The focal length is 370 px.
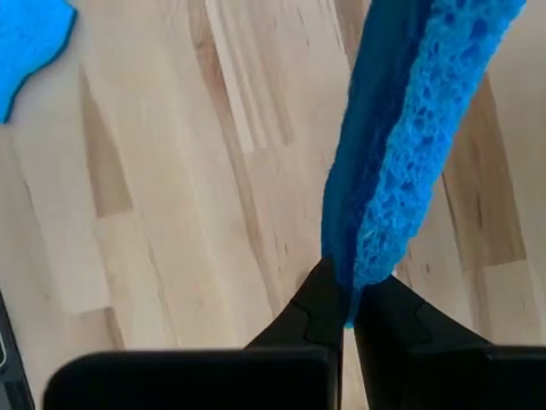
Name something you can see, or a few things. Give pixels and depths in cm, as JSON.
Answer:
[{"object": "blue sponge", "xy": [411, 136], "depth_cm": 6.6}]

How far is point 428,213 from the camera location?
0.244 meters

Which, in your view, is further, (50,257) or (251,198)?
(50,257)

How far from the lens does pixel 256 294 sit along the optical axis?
0.279 metres

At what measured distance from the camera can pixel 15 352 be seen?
327 millimetres

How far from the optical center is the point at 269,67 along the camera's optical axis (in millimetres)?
261

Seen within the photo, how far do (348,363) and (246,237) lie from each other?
0.120 metres

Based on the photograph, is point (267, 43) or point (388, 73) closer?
point (388, 73)

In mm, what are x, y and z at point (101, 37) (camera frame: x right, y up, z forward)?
(-126, 125, 288)

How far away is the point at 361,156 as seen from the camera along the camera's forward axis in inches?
2.94

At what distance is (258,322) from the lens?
0.280 metres

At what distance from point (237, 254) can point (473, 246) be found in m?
0.169

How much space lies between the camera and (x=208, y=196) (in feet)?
0.920

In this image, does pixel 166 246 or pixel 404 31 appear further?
pixel 166 246

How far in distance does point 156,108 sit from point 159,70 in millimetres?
28

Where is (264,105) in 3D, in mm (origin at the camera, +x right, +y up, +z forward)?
(-5, 71, 264)

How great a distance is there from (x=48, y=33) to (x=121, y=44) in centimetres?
5.0

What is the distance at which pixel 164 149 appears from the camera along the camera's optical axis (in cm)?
28.5
